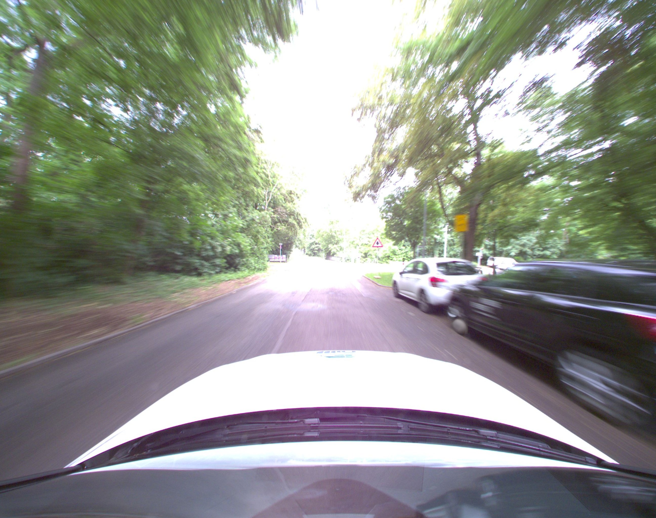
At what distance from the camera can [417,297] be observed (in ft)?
23.7

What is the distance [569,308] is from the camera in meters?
2.63

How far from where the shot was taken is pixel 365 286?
12.7m

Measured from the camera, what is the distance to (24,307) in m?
5.16

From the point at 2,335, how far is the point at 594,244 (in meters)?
32.0

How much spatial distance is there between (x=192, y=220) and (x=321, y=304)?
8.83 metres

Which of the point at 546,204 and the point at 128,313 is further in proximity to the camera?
the point at 546,204

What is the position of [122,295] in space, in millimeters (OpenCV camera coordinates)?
(-6207, 1110, 7252)

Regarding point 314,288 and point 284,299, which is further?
point 314,288

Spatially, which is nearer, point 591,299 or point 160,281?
point 591,299

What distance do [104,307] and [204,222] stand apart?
311 inches

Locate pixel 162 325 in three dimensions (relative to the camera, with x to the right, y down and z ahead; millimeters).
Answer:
(-3862, 1523, 5588)

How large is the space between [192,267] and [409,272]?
36.8 ft

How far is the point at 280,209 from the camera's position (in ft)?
87.1

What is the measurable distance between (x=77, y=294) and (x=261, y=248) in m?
14.1

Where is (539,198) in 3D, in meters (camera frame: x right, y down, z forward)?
(14.89, -4.19, 17.63)

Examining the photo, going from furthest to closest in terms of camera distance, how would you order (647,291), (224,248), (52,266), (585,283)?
(224,248), (52,266), (585,283), (647,291)

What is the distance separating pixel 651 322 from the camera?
201 centimetres

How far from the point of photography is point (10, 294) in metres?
5.42

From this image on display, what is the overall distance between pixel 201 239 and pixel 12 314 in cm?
900

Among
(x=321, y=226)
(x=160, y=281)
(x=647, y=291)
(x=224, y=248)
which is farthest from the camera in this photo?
(x=321, y=226)

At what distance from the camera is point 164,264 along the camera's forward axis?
1173 centimetres

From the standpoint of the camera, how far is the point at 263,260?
23.0 meters
